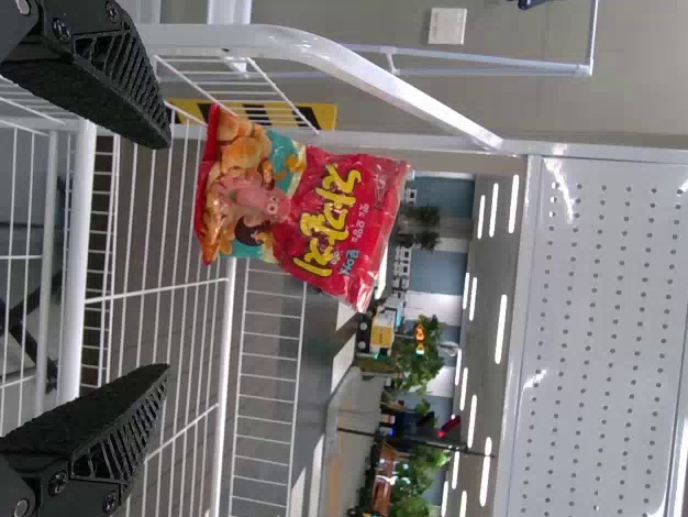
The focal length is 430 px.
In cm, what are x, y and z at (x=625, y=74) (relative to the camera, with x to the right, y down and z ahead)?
(89.4, -58.5, 135.4)

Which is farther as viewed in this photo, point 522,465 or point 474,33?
point 474,33

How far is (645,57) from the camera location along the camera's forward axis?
1342 mm

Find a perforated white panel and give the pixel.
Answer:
[607,326]

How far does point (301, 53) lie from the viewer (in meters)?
0.274

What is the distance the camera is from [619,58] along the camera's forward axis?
135.7 centimetres

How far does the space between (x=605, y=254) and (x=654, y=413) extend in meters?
0.182

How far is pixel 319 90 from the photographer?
5.114 feet

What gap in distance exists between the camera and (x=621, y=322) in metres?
0.467

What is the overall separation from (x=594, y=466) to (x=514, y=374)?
0.132 m

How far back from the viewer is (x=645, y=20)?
1.342 meters

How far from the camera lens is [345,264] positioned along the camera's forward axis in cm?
46.8

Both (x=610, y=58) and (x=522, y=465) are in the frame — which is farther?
(x=610, y=58)

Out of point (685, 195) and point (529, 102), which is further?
point (529, 102)

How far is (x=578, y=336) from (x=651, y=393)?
96mm

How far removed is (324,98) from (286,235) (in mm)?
1244

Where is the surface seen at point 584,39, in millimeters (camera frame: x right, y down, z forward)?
(771, -705, 1370)

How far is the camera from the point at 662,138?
1.352 meters
